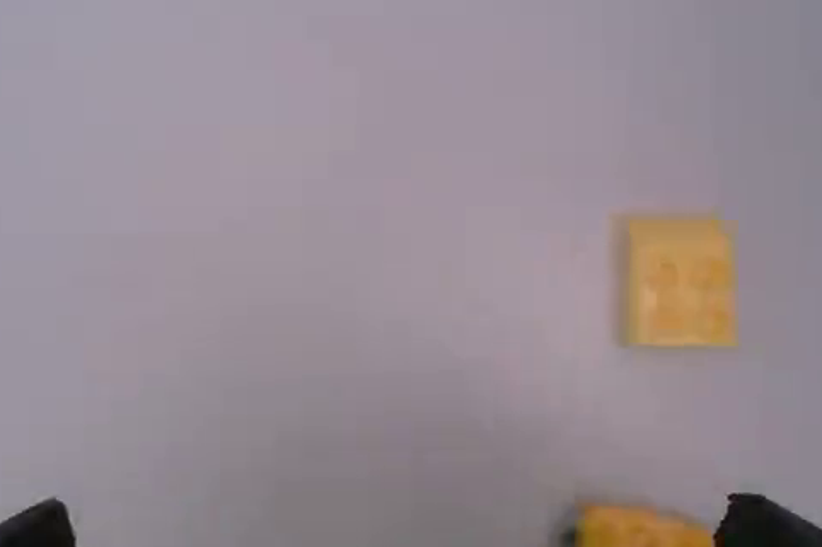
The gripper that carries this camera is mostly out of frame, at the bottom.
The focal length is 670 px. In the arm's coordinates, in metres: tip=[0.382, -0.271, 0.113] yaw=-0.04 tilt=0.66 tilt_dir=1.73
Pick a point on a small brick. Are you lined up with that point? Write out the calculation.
Small brick: pixel (681, 282)
Going straight down, the gripper lands at: (460, 466)
Offset right in the image ≈ 0.077 m
Offset up in the image ≈ 0.062 m
Image right, in the arm's axes = (cos(yaw), sin(yaw)) = (cos(-0.04), sin(-0.04)) = (0.999, -0.040)
Image up, in the arm's axes = (-sin(yaw), cos(yaw)) = (0.040, 0.999)
Move = offset right × image right + offset up × image up = 0.077 × (0.999, -0.040) + 0.062 × (0.040, 0.999) = (0.079, 0.059) m
Goal = tip + move = (0.382, -0.271) + (0.079, 0.059) = (0.461, -0.212) m
Length of the move = √(0.079² + 0.059²) = 0.099 m
Lined up (within 0.02 m)? 0.099 ≥ 0.02, so no
